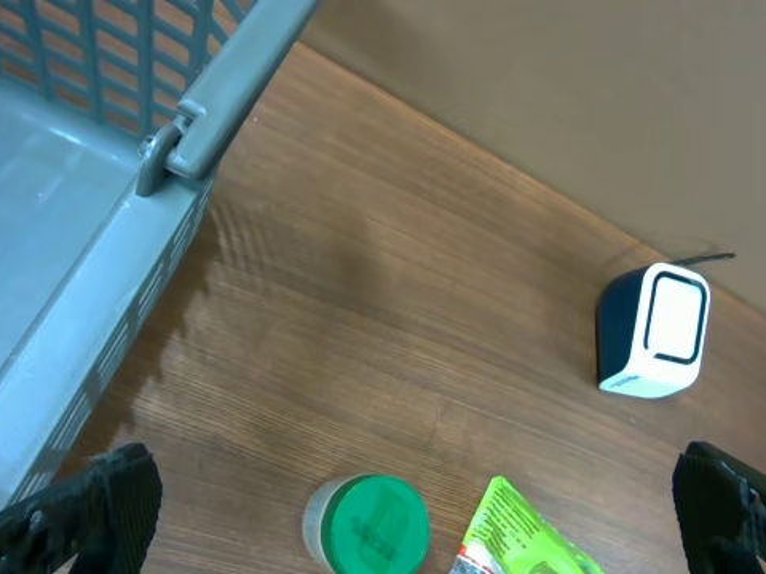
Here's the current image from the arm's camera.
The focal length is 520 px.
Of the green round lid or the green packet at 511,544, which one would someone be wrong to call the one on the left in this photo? the green packet
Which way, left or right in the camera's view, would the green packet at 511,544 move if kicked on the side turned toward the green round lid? right
